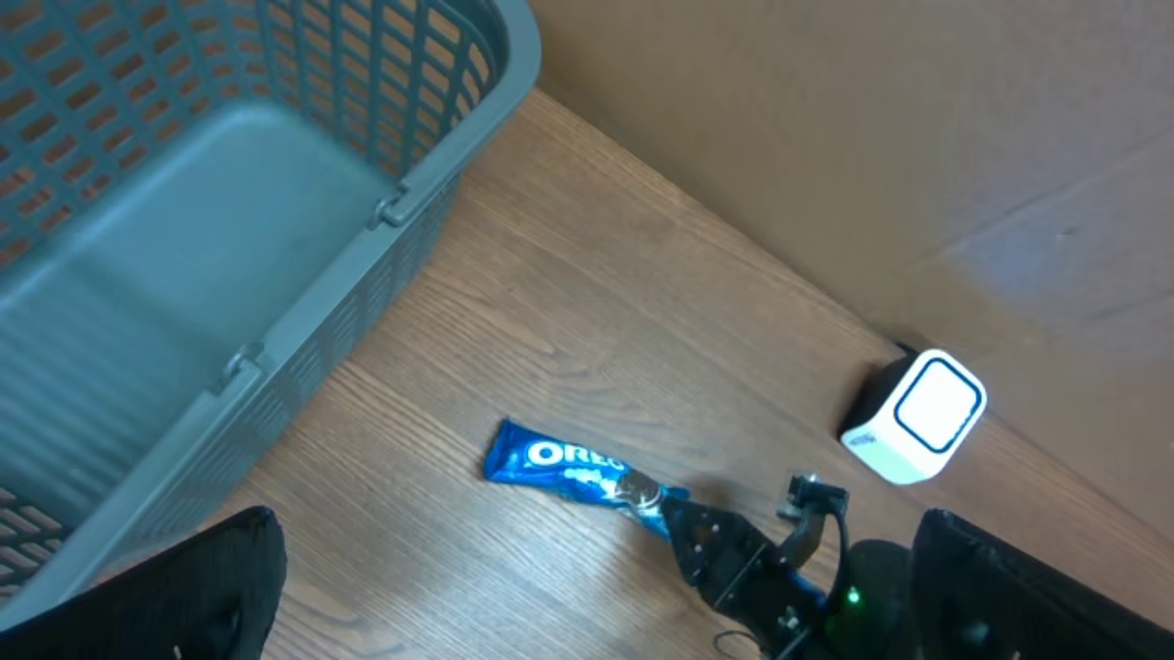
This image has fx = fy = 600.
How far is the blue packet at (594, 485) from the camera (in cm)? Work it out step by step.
Real span ≈ 15.6 cm
Edges: (492, 448), (659, 509)
Apparent span = sqrt((659 - 492)^2 + (509 - 448)^2) = 178 px
Distance = focal length * real span / apparent span = 600 * 15.6 / 178 = 52.6 cm
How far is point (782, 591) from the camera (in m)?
0.427
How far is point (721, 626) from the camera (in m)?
0.552
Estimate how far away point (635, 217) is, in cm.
66.4
